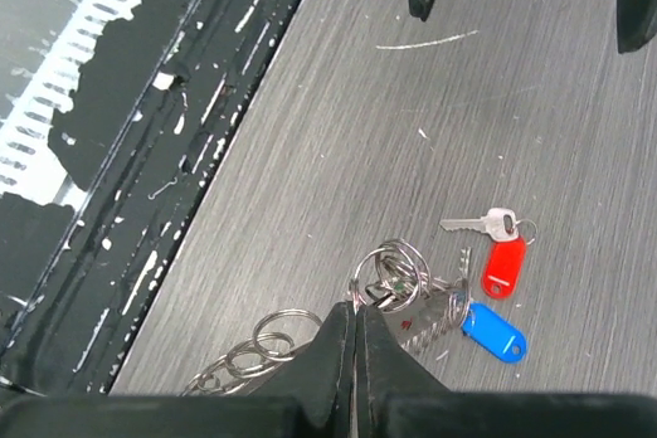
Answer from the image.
Prompt: Roughly how long would you say the red key at x=502, y=268 is, in inches? Digits only.
Response: 1.6

Prompt: Could you tell me how long the blue-capped key at x=486, y=326 is in the real world, in inches? Digits only.
Response: 1.8

Prompt: What width must the gripper clear to close on the blue-capped key at x=486, y=326, in inches? Digits only.
Response: 0.8

Prompt: The red key at x=502, y=268 width, in inches? Digits only.
Response: 0.9

